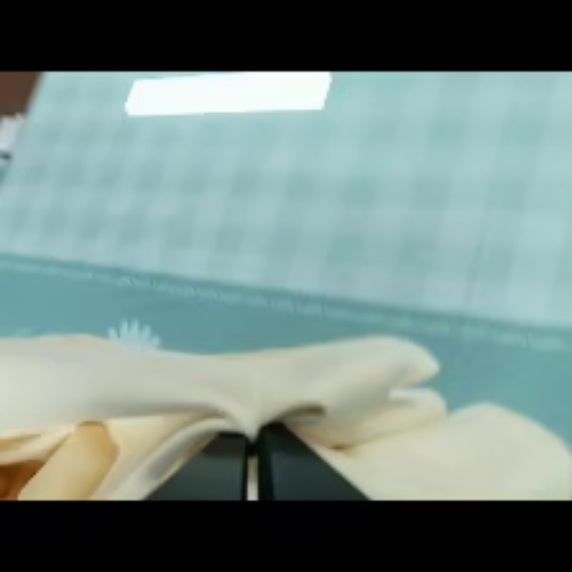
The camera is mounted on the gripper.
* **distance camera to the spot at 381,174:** 66.0 cm.
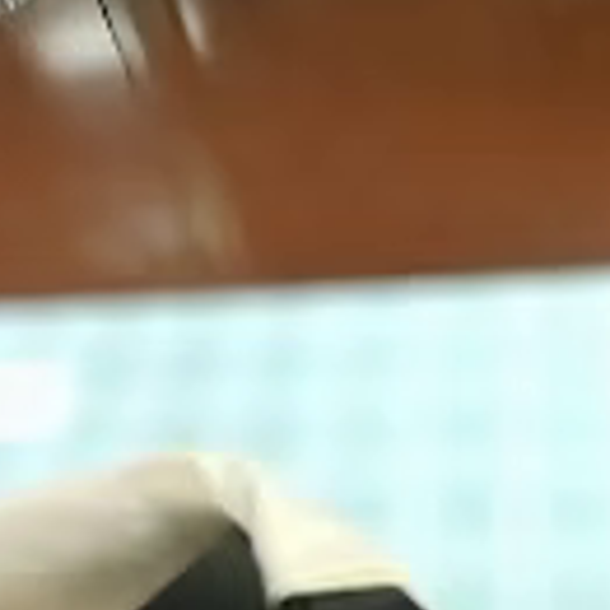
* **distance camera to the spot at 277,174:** 108.3 cm.
